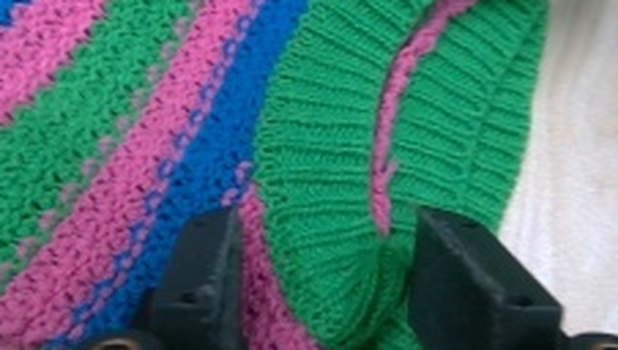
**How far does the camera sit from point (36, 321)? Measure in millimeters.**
approximately 94 mm

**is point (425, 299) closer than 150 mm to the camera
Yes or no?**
yes

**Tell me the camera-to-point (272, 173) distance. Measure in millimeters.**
approximately 115 mm

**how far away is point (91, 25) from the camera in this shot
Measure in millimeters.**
approximately 120 mm

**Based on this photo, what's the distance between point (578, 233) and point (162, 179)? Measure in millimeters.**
approximately 89 mm

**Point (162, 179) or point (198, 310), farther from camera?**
point (162, 179)

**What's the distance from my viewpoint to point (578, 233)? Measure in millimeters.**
approximately 132 mm

